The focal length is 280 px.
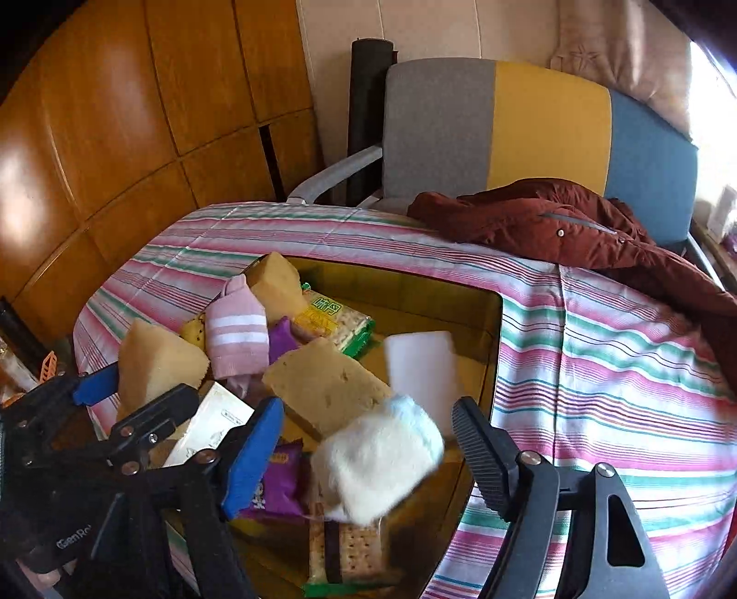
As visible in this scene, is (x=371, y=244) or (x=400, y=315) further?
(x=371, y=244)

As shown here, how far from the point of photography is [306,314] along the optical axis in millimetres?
276

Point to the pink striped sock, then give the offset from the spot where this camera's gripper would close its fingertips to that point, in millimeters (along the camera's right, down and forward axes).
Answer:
[237,337], offset (-104, -25, 78)

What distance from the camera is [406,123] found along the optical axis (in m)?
0.77

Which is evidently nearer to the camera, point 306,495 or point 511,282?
point 306,495

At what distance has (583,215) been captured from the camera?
0.988 ft

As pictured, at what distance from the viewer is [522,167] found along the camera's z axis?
2.179 feet

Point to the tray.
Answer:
(494, 323)

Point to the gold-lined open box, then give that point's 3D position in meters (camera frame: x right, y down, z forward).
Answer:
(478, 300), at (0.100, -0.020, 0.241)

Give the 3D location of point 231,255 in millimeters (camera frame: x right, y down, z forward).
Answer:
(-235, -115, 439)

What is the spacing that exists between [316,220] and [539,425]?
453 millimetres

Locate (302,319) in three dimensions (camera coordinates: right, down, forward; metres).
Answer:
(-0.063, -0.003, 0.272)

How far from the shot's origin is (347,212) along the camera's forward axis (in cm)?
47.7

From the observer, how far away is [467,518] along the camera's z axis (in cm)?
16.0

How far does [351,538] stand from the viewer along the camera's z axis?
13.7 cm

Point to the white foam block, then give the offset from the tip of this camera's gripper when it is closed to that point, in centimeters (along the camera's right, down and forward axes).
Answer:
(421, 369), offset (4.3, 0.1, 9.6)

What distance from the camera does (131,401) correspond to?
107 mm

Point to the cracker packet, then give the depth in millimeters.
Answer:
(346, 558), 128 millimeters

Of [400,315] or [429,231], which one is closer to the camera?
[400,315]

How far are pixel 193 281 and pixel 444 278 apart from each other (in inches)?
15.49

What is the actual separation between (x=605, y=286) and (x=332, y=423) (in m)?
0.40

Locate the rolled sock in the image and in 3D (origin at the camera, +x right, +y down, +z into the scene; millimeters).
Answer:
[377, 456], at (5, 68, 132)

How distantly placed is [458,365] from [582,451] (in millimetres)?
142
